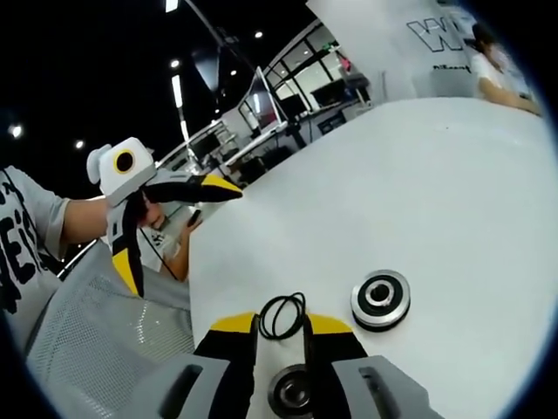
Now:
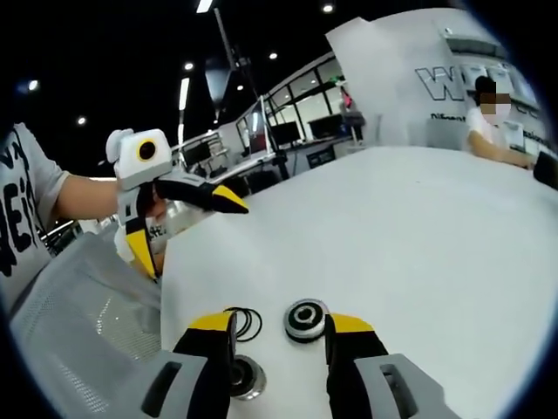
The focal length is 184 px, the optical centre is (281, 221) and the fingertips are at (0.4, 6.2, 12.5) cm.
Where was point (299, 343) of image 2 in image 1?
[373, 333]
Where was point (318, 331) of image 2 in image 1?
[400, 313]
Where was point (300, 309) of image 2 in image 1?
[372, 286]
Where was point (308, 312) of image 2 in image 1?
[384, 290]
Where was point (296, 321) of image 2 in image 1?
[369, 304]
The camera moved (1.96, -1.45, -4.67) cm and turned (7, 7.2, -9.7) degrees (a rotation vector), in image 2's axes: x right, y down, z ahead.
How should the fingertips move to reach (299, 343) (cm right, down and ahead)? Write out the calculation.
In image 1: (373, 333)
Lens distortion: too large to triangulate
Depth ≈ 13.9 cm
Right of the camera ≈ 1.6 cm
Down from the camera ≈ 11.0 cm
From the fingertips = (right, down, depth) - fingertips = (1.6, 11.0, 13.9) - (0.4, 6.2, 12.5) = (1.2, 4.8, 1.4) cm
Would the fingertips close on that exact spot? no
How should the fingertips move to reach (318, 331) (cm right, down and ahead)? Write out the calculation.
In image 1: (400, 313)
Lens distortion: too large to triangulate
Depth ≈ 13.1 cm
Right of the camera ≈ 3.1 cm
Down from the camera ≈ 9.2 cm
From the fingertips = (right, down, depth) - fingertips = (3.1, 9.2, 13.1) - (0.4, 6.2, 12.5) = (2.7, 3.0, 0.6) cm
Would the fingertips close on that exact spot? no
